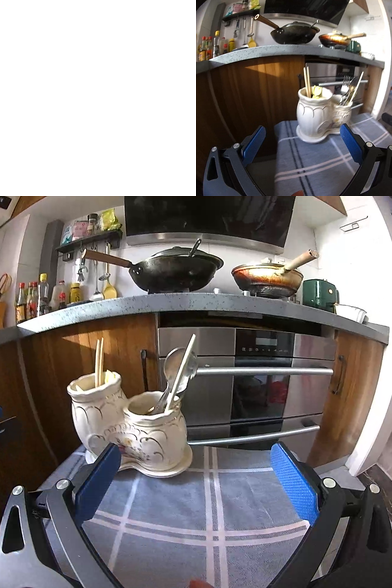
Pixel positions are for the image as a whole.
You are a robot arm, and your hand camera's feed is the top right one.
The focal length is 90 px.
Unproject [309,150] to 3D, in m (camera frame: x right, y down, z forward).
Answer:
(0.041, 0.150, 0.231)

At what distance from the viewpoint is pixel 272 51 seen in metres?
0.328

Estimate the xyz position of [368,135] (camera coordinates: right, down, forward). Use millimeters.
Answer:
(268, 139, 236)

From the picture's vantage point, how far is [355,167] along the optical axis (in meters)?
0.151

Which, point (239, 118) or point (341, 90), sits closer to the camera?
point (341, 90)

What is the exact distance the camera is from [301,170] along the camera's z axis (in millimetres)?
176

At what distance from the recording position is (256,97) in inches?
16.07

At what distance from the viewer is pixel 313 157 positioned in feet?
0.683

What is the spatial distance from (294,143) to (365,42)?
4.584ft

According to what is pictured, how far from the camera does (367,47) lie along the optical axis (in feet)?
2.593

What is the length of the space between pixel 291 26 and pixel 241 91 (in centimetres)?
46.9

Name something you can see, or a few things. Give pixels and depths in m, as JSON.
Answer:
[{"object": "blue checked cloth", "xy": [310, 162], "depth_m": 0.195}, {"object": "fork", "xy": [345, 86], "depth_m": 0.272}, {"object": "white ceramic double holder", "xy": [316, 114], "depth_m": 0.201}]

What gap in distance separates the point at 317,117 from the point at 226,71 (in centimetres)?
40.2

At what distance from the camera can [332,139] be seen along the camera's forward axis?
0.258 m

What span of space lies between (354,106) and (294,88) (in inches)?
20.52

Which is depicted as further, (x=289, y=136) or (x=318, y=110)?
(x=289, y=136)

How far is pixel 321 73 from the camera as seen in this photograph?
467 mm
